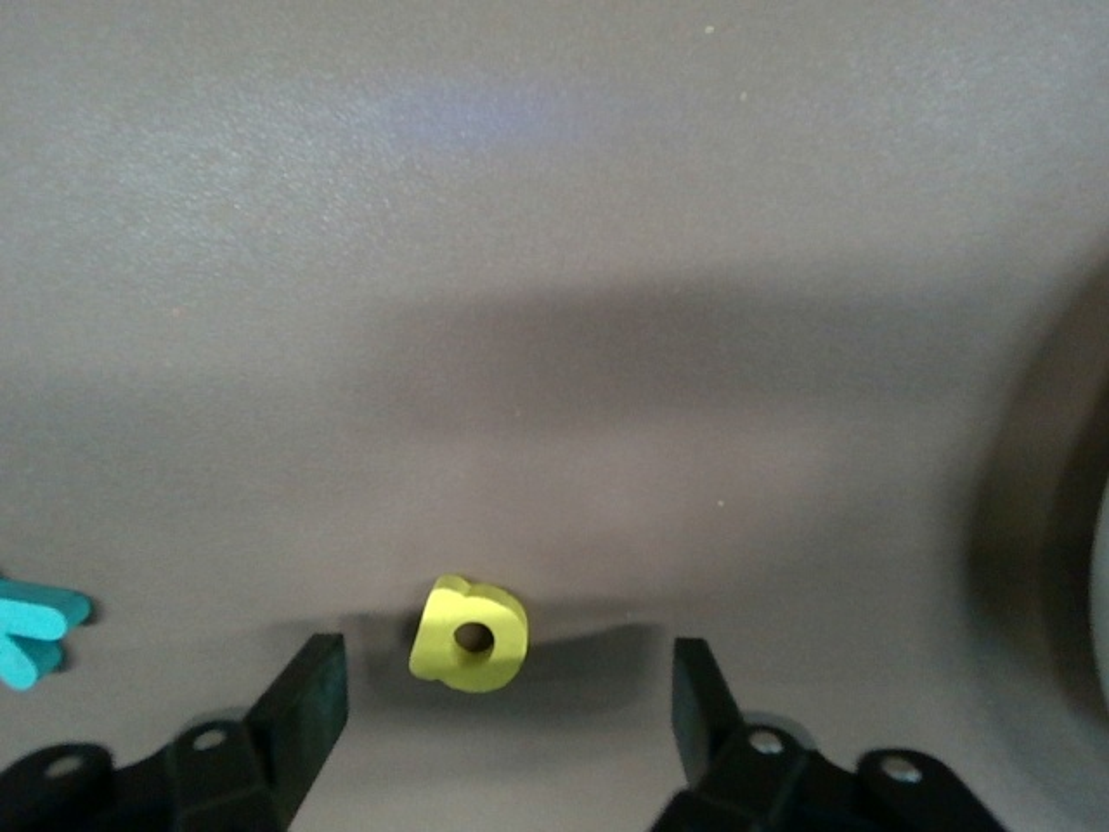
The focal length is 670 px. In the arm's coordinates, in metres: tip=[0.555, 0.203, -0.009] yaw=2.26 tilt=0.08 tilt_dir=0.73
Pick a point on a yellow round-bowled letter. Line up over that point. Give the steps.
Yellow round-bowled letter: at (470, 637)
Where the gripper would land: (514, 662)
Error right in the picture ≈ -0.010 m
Error up in the picture ≈ 0.008 m
Picture right, in the arm's axes = (cos(yaw), sin(yaw)) = (cos(2.26), sin(2.26)) = (-0.636, 0.772)
Picture up, in the arm's axes = (-sin(yaw), cos(yaw)) = (-0.772, -0.636)
Move = error right × picture right + error up × picture up = -0.010 × (-0.636, 0.772) + 0.008 × (-0.772, -0.636) = (0.000, -0.013) m
Goal = tip + move = (0.555, 0.203) + (0.000, -0.013) = (0.555, 0.190) m
Length of the move = √(0.000² + (-0.013)²) = 0.013 m
Lined up already (within 0.02 m)? 0.013 < 0.02, so yes
